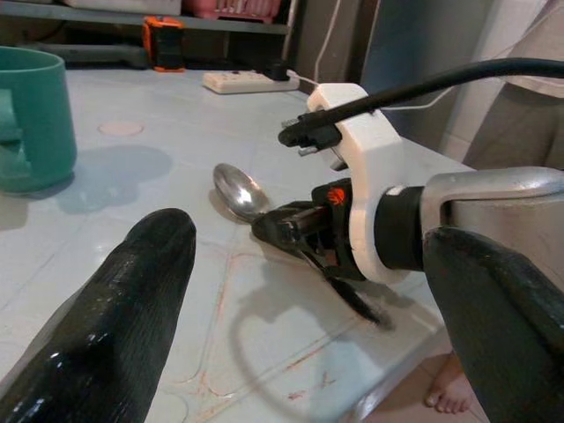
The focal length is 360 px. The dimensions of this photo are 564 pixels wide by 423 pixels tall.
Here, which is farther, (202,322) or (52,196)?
(52,196)

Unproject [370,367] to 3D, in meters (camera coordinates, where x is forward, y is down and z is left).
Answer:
(0.192, 0.086, -0.046)

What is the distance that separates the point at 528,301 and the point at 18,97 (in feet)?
0.926

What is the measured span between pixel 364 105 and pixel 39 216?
0.799 feet

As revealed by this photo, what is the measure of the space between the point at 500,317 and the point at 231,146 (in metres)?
0.378

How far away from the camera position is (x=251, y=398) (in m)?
0.168

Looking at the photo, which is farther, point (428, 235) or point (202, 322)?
point (202, 322)

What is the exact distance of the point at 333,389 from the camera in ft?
0.586

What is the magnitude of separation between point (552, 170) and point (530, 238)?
0.104ft

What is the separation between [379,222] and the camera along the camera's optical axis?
19.1cm

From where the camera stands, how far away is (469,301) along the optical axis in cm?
7.8

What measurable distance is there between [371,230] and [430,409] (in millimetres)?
950

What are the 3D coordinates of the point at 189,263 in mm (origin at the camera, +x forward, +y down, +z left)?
(96, 15, 26)

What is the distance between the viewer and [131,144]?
385mm

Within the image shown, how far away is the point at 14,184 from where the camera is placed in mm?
257

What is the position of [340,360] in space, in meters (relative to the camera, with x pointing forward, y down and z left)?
(0.193, 0.083, -0.030)

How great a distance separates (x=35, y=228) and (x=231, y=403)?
18.6cm

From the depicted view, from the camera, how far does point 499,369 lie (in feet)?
0.224

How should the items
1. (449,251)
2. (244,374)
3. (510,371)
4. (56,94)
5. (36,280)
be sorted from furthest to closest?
(56,94) > (36,280) > (244,374) > (449,251) > (510,371)

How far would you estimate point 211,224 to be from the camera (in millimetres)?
282

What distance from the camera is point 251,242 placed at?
0.268 meters

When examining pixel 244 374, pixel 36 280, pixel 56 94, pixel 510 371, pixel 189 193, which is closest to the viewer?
pixel 510 371

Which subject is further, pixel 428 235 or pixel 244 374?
pixel 244 374
